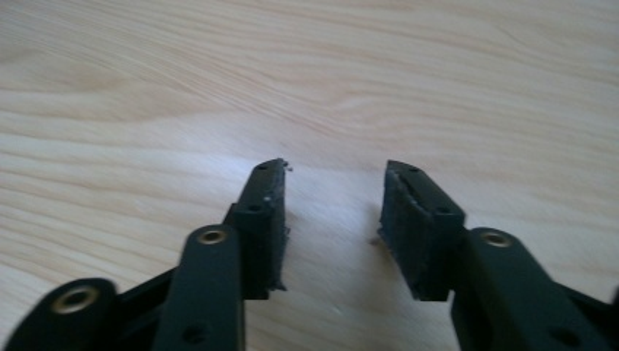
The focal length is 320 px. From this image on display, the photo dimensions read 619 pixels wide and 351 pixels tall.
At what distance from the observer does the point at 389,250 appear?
4.28 inches

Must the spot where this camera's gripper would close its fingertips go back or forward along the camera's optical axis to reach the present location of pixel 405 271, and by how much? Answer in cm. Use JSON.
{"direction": "back", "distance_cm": 2.6}

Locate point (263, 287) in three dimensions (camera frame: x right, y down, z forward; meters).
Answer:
(-0.011, 0.027, 0.075)

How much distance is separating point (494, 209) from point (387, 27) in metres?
0.10

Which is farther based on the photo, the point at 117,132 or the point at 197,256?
the point at 117,132

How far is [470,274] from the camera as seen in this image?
0.06m

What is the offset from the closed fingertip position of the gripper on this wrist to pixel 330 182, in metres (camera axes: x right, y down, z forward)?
(-0.001, -0.004, 0.007)

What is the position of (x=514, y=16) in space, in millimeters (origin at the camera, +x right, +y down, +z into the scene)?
(109, -84, 167)

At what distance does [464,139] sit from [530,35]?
8.1 centimetres

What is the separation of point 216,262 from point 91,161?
93mm

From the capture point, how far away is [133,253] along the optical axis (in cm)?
10.6

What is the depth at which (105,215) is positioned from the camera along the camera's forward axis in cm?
11.2

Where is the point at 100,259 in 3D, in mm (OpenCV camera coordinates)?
(-69, 28, 105)

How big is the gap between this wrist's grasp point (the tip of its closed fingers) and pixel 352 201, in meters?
0.008

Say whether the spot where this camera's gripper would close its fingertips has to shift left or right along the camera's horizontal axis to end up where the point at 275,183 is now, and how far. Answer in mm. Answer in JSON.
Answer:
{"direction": "left", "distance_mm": 18}

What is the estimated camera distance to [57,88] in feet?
0.46

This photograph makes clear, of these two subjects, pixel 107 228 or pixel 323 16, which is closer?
pixel 107 228

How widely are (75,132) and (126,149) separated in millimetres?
25

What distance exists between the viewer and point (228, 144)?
0.416 ft

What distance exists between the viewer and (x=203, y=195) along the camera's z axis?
4.57 inches

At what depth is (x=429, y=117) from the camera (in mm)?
134

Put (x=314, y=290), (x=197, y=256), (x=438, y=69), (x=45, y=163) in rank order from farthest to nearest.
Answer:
(x=438, y=69) → (x=45, y=163) → (x=314, y=290) → (x=197, y=256)

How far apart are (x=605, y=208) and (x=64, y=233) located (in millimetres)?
193

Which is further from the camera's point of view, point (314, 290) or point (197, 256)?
point (314, 290)

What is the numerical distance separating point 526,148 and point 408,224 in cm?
8.3

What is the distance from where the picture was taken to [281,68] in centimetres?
14.7

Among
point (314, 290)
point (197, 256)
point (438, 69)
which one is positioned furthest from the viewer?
point (438, 69)
